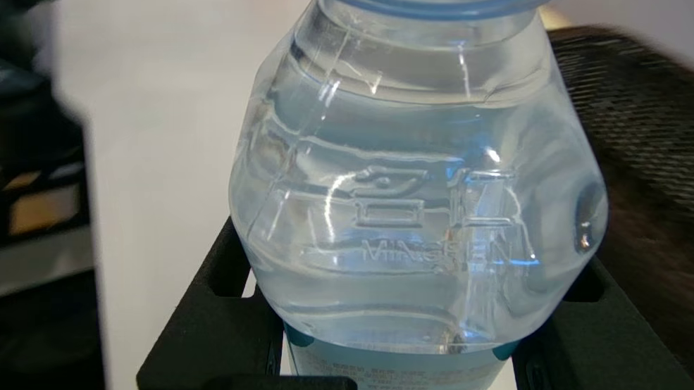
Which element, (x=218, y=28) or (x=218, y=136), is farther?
(x=218, y=28)

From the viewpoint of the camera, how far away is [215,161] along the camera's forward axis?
0.391 m

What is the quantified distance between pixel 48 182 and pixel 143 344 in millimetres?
325

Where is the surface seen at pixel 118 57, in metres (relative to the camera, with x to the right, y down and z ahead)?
(-0.259, -0.156, 0.504)

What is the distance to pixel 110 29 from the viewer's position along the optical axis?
21.62 inches

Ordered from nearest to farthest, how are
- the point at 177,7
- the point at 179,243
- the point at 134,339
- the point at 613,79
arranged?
1. the point at 134,339
2. the point at 179,243
3. the point at 613,79
4. the point at 177,7

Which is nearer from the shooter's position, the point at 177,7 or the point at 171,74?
the point at 171,74

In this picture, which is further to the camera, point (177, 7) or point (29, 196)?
point (177, 7)

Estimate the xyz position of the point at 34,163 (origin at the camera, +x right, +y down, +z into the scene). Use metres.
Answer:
(-0.336, -0.034, 0.485)

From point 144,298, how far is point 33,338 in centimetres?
15.8

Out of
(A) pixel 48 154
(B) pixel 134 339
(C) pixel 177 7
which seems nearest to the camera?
(B) pixel 134 339

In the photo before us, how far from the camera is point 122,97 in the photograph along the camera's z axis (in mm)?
450

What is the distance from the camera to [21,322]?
38.3cm

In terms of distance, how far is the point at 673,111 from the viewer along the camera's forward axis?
36.5cm

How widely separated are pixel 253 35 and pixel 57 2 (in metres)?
0.277

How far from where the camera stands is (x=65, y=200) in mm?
480

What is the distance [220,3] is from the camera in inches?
24.62

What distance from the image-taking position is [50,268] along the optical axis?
423mm

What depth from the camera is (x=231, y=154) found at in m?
0.398

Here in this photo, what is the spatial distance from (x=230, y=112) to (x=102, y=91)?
13.6 cm

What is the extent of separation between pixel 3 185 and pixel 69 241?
4.99 inches

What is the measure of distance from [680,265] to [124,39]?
0.600 m

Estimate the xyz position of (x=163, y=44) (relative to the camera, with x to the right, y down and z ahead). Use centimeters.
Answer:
(-21.7, -17.9, 53.0)
